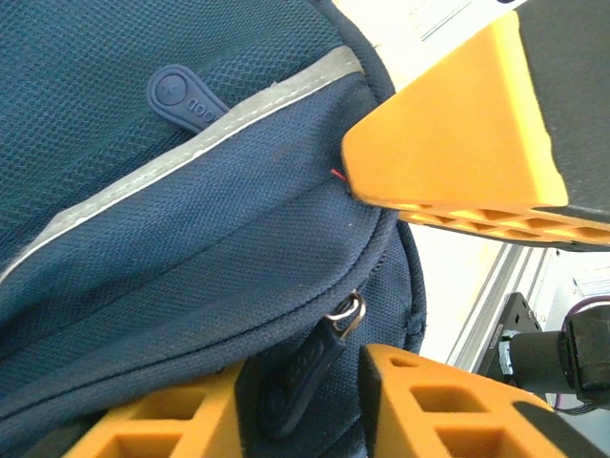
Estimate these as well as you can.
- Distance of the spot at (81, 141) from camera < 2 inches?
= No.
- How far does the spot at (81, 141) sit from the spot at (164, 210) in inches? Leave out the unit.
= 1.1
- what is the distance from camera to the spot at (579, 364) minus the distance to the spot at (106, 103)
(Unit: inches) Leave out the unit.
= 9.2
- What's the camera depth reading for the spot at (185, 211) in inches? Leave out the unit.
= 3.2
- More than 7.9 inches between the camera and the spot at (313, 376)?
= No.
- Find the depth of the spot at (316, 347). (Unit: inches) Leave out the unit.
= 3.4
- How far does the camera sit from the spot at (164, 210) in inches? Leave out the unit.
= 3.1
